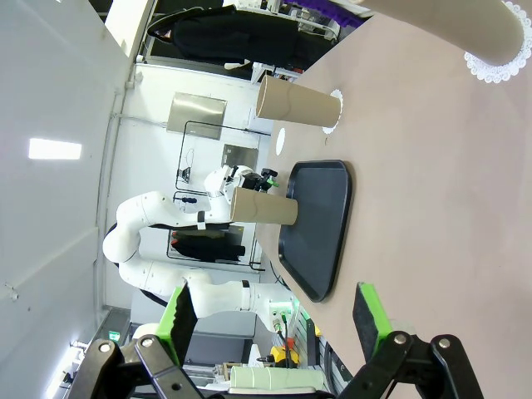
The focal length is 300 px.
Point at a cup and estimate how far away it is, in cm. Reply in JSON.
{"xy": [283, 100], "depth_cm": 53.6}
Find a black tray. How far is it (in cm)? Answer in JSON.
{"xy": [320, 184], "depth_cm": 60.9}
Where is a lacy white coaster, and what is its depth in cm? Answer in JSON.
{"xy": [486, 72], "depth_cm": 22.3}
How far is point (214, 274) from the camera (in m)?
4.381
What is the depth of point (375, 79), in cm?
44.2
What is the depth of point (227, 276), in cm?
440.5
